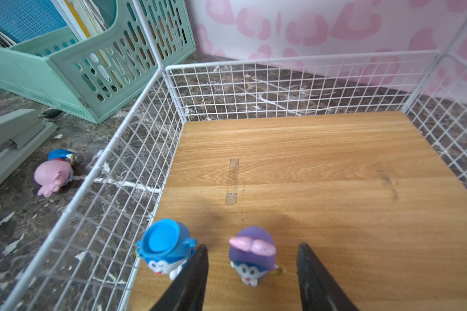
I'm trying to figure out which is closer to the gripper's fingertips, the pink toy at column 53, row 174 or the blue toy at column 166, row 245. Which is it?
The blue toy.
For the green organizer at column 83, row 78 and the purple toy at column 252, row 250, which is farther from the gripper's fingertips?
The green organizer.
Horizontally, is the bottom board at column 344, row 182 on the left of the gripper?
No.
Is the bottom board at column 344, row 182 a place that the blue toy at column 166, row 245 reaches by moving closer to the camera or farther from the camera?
Farther.
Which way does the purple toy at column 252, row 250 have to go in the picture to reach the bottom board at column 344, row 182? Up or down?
Up.
